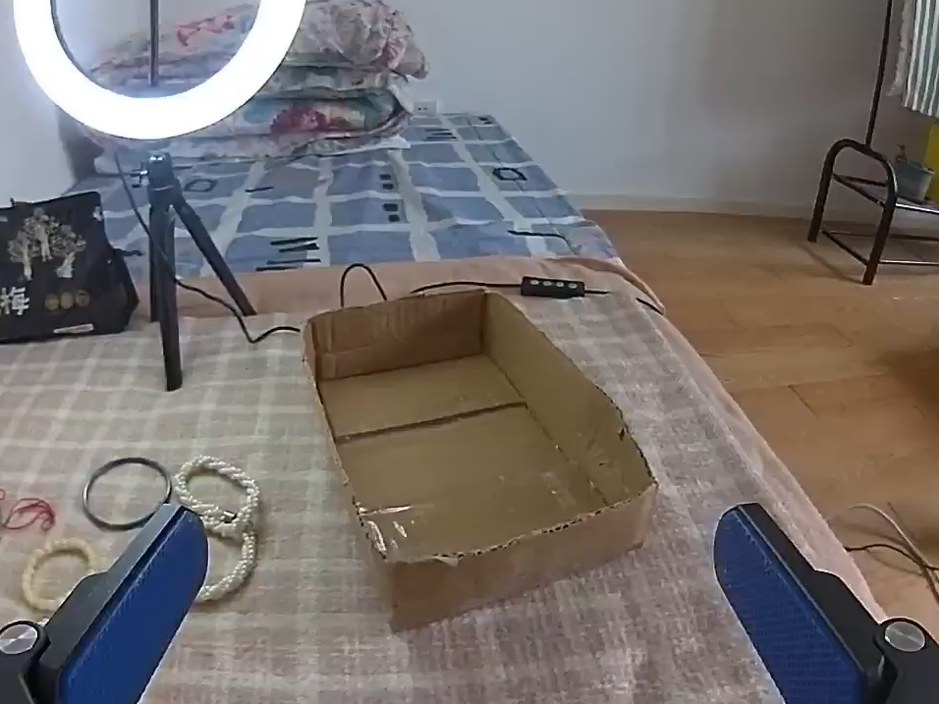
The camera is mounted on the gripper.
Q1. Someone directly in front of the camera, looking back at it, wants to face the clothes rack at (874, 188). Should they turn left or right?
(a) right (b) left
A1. b

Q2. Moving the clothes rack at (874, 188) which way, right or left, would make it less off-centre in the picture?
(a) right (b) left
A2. b

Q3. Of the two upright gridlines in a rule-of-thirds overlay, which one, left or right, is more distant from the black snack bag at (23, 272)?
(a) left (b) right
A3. b

